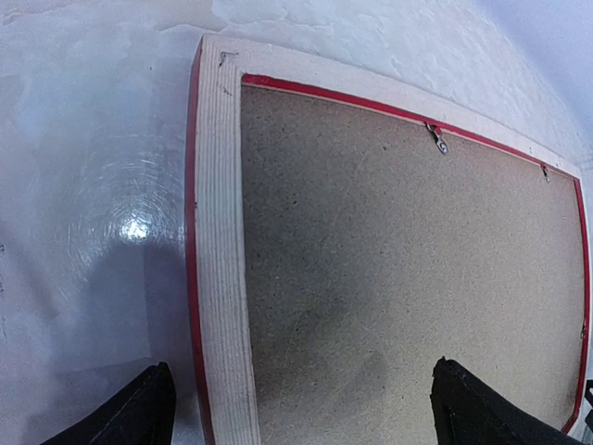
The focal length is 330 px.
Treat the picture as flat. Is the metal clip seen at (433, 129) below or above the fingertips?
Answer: above
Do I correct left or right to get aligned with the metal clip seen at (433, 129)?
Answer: right
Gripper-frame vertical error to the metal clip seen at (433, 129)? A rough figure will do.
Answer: up by 6 cm
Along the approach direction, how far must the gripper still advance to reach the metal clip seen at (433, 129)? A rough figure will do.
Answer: about 11 cm
